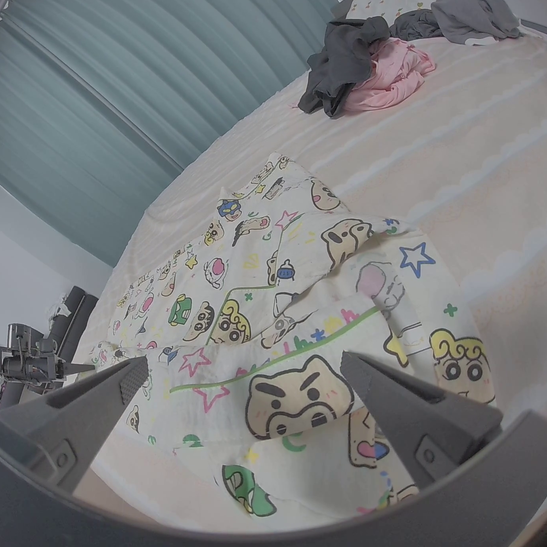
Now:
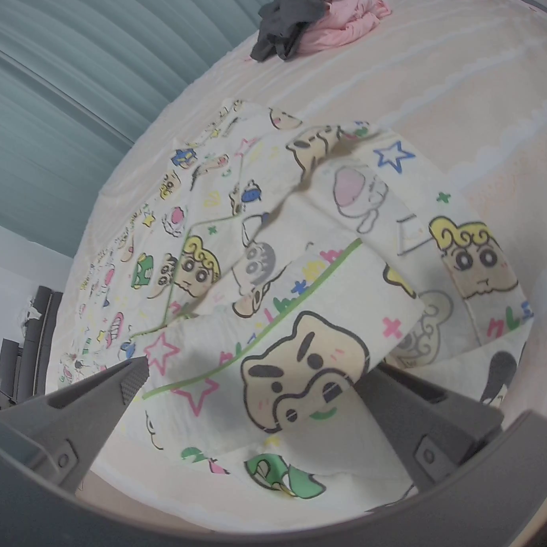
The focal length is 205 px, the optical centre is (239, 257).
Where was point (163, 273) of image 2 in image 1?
[200, 320]
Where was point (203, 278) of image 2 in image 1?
[235, 338]
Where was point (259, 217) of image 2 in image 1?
[289, 295]
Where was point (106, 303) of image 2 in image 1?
[142, 330]
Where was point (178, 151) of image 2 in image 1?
[224, 201]
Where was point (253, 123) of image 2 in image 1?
[295, 196]
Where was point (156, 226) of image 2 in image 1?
[198, 271]
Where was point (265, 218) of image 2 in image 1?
[295, 297]
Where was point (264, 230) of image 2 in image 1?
[293, 306]
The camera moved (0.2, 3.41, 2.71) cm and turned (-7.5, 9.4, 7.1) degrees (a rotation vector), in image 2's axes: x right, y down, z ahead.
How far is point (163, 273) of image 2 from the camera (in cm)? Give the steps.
Match in image 1: (200, 320)
Lens distortion: small
Without the rotation = (200, 320) rotated by (7.5, -9.4, -7.1) degrees = (172, 300)
Parallax in y = 300 - 273 = 27 px
Pixels from centre = 300 - 257 = 43 px
Depth = (focal length * move down - pixels from centre * move ahead) / parallax = (205 * 3.41 - 43 * 2.71) / 27 = (699.05 - 116.53) / 27 = 582.52 / 27 = 21.6 cm
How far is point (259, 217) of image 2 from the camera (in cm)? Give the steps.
Match in image 1: (289, 295)
Lens distortion: small
Without the rotation = (289, 295) rotated by (7.5, -9.4, -7.1) degrees = (257, 263)
Parallax in y = 263 - 217 = 46 px
Pixels from centre = 263 - 257 = 6 px
Depth = (focal length * move down - pixels from centre * move ahead) / parallax = (205 * 3.41 - 6 * 2.71) / 46 = (699.05 - 16.26) / 46 = 682.79 / 46 = 14.8 cm
